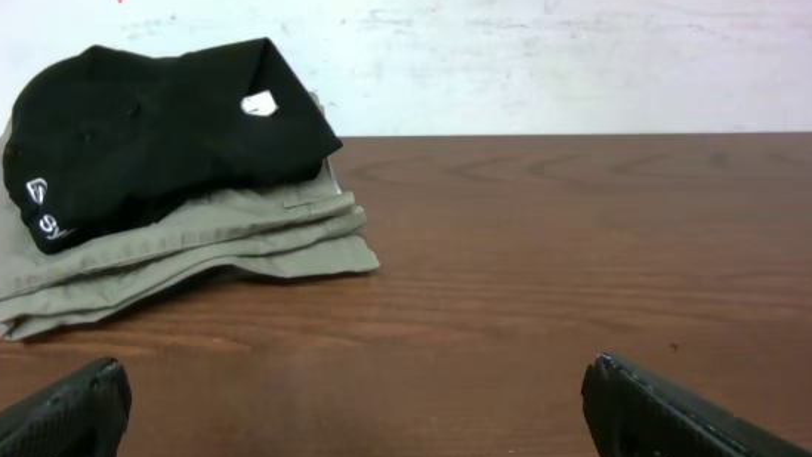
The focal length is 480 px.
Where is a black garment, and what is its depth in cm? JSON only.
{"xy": [136, 136], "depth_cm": 33.4}
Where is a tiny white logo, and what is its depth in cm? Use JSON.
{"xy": [37, 187], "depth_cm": 31.1}
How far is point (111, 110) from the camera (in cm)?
35.5
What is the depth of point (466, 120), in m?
0.612
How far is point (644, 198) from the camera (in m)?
0.499
